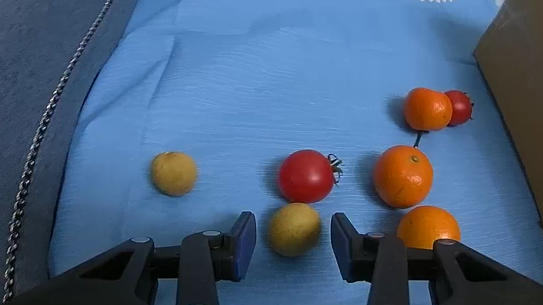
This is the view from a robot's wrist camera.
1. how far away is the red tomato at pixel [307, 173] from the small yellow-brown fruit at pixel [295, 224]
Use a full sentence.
The real-world distance between the small yellow-brown fruit at pixel [295, 224] and the red tomato at pixel [307, 173] is approximately 3.0 cm.
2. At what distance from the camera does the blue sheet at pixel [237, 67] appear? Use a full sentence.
The distance between the lens and the blue sheet at pixel [237, 67] is 24.2 cm.
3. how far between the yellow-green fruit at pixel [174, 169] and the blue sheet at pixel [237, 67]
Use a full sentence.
The direct distance between the yellow-green fruit at pixel [174, 169] and the blue sheet at pixel [237, 67] works out to 10.6 cm.
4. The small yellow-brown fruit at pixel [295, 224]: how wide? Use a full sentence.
The small yellow-brown fruit at pixel [295, 224] is approximately 2.7 cm in width.
